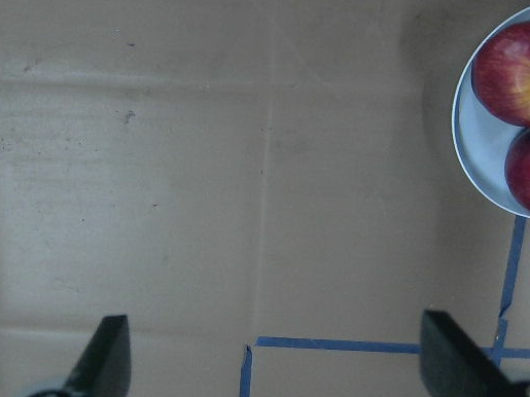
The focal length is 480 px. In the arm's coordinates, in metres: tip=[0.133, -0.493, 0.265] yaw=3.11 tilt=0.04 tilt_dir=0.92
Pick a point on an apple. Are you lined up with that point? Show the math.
Apple: pixel (519, 64)
Going straight down, the gripper lands at: (257, 181)
Error right in the picture ≈ 0.184 m
Error up in the picture ≈ 0.096 m
Picture right, in the arm's axes = (cos(yaw), sin(yaw)) = (cos(3.11), sin(3.11)) = (-1.000, 0.032)
Picture up, in the arm's axes = (-sin(yaw), cos(yaw)) = (-0.032, -1.000)
Move = error right × picture right + error up × picture up = 0.184 × (-1.000, 0.032) + 0.096 × (-0.032, -1.000) = (-0.187, -0.090) m
Goal = tip + move = (0.133, -0.493) + (-0.187, -0.090) = (-0.054, -0.583) m
Distance to move = √((-0.187)² + (-0.090)²) = 0.208 m
Lined up (within 0.02 m)? 0.208 ≥ 0.02, so no
